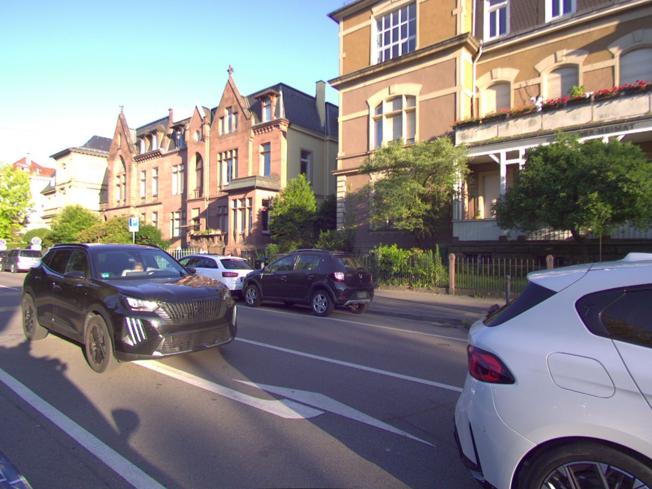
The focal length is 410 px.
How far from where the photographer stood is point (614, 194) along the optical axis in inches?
429

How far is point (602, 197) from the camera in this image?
1093 cm

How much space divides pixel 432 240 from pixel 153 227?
28.7m

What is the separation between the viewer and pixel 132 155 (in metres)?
39.7

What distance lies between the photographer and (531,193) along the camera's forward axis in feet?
42.9

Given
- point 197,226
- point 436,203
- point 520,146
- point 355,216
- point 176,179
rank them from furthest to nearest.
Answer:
point 176,179
point 197,226
point 355,216
point 436,203
point 520,146

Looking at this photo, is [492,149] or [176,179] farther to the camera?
[176,179]

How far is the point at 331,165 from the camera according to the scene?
1243 inches

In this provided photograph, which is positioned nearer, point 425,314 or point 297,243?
point 425,314

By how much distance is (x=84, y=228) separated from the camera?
3671 centimetres

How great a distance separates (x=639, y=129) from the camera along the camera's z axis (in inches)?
559

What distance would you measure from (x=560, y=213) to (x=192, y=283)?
11.0 meters

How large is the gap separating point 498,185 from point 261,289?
13007mm

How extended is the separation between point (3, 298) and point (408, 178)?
45.2ft

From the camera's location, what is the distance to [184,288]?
494 centimetres

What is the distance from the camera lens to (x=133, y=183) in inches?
1572

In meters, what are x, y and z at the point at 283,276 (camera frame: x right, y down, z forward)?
(-1.15, 0.83, 10.85)

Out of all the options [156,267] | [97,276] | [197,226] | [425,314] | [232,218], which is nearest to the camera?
[97,276]

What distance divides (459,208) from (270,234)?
1077 centimetres

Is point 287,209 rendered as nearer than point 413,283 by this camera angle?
No

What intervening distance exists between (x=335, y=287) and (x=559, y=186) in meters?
7.33

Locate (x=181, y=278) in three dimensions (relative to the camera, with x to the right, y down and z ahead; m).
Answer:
(-2.07, 0.47, 5.74)

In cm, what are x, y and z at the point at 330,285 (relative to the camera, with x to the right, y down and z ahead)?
(11, 94, 967)
